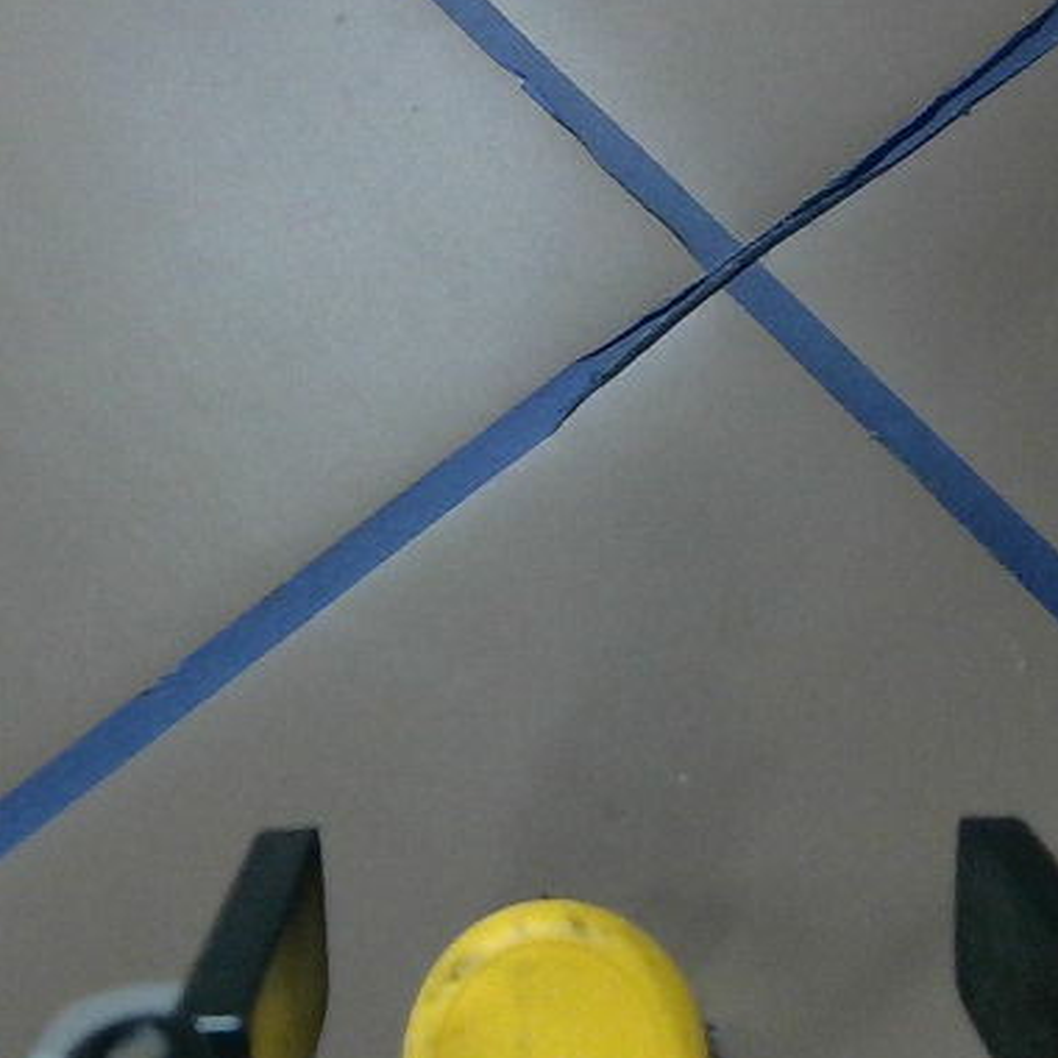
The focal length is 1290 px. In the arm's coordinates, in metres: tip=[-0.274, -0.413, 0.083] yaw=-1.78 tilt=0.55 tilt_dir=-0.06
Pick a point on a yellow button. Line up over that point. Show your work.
Yellow button: at (552, 987)
Where the gripper would land: (652, 918)
Offset right in the image ≈ -0.012 m
Offset up in the image ≈ -0.012 m
Image right, in the arm's axes = (cos(yaw), sin(yaw)) = (cos(-1.78), sin(-1.78)) = (-0.208, -0.978)
Image up, in the arm's axes = (-sin(yaw), cos(yaw)) = (0.978, -0.208)
Move = offset right × image right + offset up × image up = -0.012 × (-0.208, -0.978) + (-0.012) × (0.978, -0.208) = (-0.009, 0.014) m
New position = tip + move = (-0.274, -0.413) + (-0.009, 0.014) = (-0.283, -0.399) m
Length of the move = √((-0.009)² + 0.014²) = 0.017 m
Lined up already (within 0.02 m)? 0.017 < 0.02, so yes
